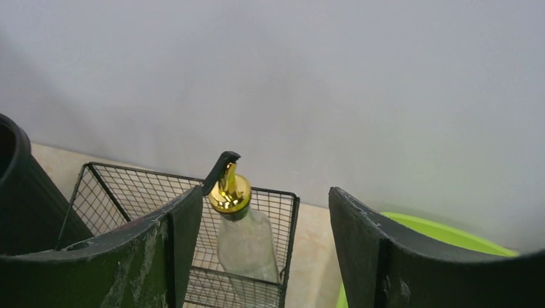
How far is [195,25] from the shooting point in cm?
35.9

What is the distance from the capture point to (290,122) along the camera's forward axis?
0.436 meters

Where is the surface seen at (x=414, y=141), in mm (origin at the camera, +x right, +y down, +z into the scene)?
(205, -21, 399)

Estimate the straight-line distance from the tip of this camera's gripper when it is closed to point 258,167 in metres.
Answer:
0.385

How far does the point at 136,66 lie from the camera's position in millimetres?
432

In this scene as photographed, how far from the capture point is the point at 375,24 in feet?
1.000

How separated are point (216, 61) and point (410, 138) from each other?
298 millimetres

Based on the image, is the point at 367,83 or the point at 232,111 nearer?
the point at 367,83

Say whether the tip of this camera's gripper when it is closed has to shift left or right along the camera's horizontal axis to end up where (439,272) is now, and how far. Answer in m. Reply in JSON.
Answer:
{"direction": "right", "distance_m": 0.037}

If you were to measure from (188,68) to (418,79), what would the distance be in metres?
0.314

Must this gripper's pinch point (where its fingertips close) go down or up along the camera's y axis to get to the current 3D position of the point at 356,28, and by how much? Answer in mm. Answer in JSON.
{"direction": "up", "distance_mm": 165}

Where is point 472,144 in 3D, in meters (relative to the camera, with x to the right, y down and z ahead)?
(0.273, -0.016, 0.376)

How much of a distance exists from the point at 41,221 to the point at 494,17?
532 mm

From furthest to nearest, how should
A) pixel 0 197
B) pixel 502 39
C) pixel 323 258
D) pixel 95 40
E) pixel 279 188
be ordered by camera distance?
pixel 279 188 > pixel 323 258 > pixel 95 40 > pixel 502 39 > pixel 0 197

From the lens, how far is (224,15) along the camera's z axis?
340 millimetres

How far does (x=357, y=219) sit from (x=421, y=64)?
29.0cm

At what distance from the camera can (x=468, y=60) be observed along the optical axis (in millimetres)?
304

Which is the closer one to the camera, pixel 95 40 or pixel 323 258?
pixel 95 40

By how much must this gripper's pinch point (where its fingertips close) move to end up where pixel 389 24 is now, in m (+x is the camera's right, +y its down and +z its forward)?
(0.132, -0.164, 0.152)

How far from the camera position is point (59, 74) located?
48.7 centimetres

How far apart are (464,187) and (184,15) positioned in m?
0.482

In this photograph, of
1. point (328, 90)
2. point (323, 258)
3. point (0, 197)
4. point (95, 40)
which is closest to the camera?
point (0, 197)

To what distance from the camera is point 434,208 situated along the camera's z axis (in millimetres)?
486

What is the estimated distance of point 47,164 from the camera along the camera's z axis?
63.0 cm

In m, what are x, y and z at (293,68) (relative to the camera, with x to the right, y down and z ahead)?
(0.027, -0.115, 0.369)

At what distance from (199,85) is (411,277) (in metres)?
0.415

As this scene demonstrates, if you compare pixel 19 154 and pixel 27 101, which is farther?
pixel 27 101
